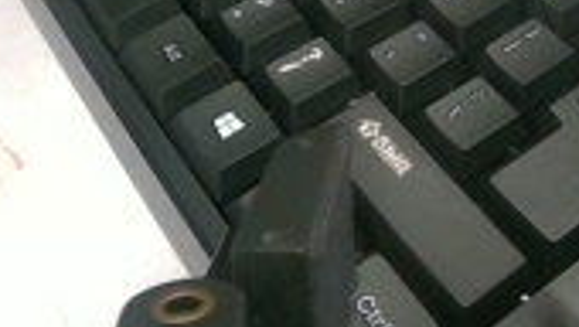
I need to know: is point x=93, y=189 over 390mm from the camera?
no
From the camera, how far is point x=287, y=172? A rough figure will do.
90mm
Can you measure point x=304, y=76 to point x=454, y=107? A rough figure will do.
31mm
